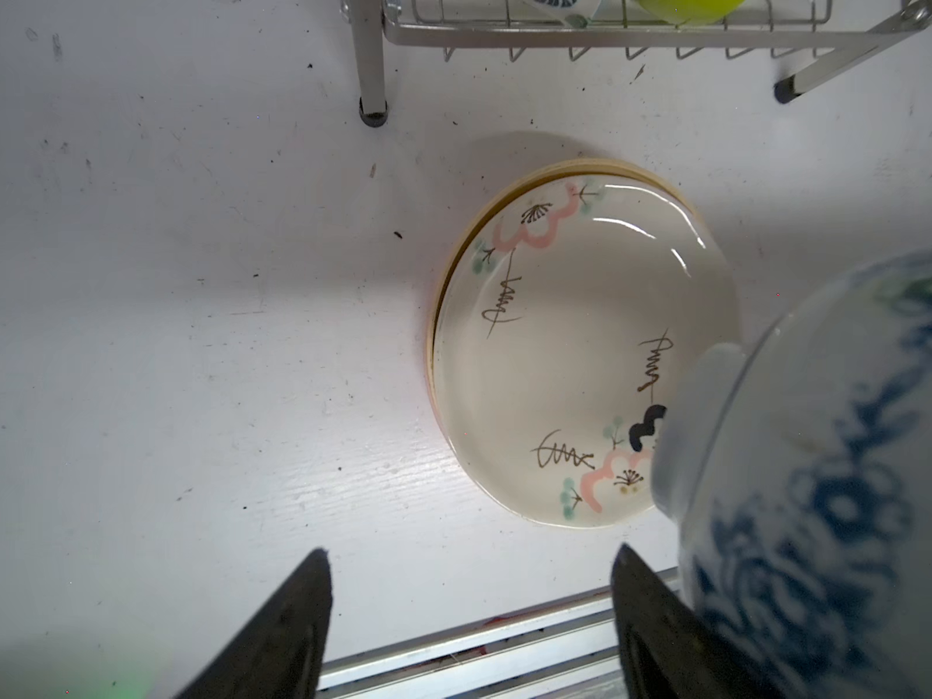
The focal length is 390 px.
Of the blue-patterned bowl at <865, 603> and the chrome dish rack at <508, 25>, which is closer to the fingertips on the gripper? the blue-patterned bowl
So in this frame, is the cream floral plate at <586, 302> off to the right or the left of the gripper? right
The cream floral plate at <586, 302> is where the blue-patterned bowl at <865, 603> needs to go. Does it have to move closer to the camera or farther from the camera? farther
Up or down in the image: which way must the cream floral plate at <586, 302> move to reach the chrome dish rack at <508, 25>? up
